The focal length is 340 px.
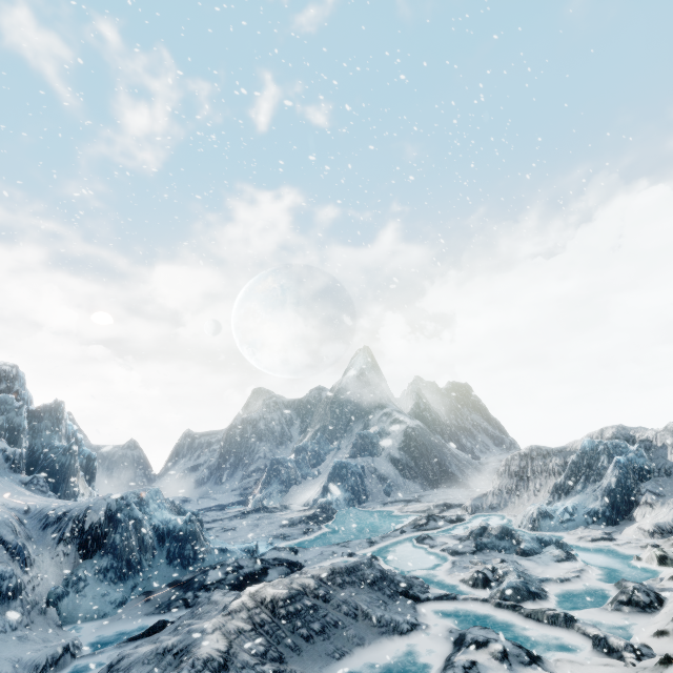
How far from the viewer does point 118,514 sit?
67.1ft

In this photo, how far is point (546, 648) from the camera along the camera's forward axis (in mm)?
9953

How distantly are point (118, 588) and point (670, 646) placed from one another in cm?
2225

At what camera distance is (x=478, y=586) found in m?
14.0

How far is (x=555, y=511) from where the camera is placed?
23.0 meters

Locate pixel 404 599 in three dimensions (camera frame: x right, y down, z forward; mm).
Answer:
(2668, 10360, 13234)

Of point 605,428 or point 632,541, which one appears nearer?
point 632,541

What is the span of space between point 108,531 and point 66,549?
198cm

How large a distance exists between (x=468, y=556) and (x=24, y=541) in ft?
75.3

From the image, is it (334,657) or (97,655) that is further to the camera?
(97,655)

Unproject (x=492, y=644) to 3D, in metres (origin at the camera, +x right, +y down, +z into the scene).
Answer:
(4.35, 8.57, 9.38)

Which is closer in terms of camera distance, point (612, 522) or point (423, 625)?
point (423, 625)

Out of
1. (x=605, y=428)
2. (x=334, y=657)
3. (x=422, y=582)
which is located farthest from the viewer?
(x=605, y=428)

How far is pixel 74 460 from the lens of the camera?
31172 mm

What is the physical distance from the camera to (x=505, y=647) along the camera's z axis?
920 cm

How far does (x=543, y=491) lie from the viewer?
1134 inches

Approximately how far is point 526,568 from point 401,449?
135 feet

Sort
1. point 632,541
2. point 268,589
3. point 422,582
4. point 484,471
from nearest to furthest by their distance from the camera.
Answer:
point 268,589, point 422,582, point 632,541, point 484,471

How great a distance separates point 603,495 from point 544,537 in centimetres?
791

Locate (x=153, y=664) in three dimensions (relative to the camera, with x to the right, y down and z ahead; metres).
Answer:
(-5.04, 9.00, 9.25)

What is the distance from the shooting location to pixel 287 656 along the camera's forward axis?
9836mm

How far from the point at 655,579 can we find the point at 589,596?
105 inches

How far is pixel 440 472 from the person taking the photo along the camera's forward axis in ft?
170
